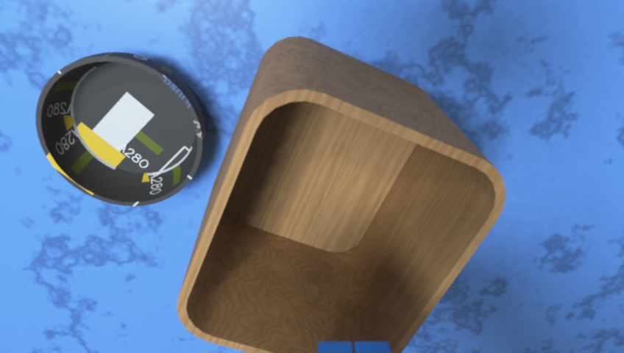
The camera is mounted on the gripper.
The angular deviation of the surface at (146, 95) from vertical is 90°.
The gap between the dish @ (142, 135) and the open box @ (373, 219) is 0.3 inches.
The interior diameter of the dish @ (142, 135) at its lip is 2.3 inches.
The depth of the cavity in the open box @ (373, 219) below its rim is 2.8 inches.
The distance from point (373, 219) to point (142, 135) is 4.4 inches.
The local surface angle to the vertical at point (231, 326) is 0°.
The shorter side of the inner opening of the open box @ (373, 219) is 2.9 inches.
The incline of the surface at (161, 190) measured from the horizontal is 86°.
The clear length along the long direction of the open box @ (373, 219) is 3.4 inches.
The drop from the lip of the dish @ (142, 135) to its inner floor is 0.7 inches.
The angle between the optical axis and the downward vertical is 27°.
